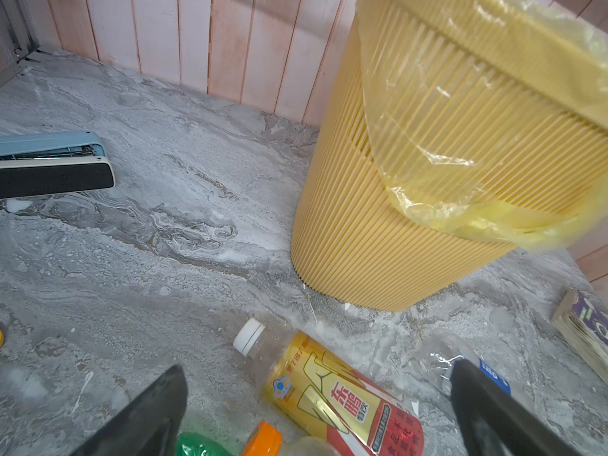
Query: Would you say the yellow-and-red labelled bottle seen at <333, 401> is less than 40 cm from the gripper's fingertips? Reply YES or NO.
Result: YES.
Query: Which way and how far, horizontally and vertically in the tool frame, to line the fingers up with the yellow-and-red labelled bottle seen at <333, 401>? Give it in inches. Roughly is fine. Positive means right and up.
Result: [+1, -5]
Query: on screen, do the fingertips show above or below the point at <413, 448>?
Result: Above.
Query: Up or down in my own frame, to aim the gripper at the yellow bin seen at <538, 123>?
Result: up
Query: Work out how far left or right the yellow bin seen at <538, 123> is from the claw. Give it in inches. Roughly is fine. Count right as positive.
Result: +5
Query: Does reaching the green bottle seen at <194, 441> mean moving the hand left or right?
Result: left
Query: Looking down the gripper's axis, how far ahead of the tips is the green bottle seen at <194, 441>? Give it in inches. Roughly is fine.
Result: 2
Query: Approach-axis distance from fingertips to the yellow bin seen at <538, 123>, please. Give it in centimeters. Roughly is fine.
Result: 9
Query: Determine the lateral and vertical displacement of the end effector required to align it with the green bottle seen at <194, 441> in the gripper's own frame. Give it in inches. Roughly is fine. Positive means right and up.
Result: [-4, -5]
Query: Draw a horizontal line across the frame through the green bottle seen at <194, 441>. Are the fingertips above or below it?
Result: Above.
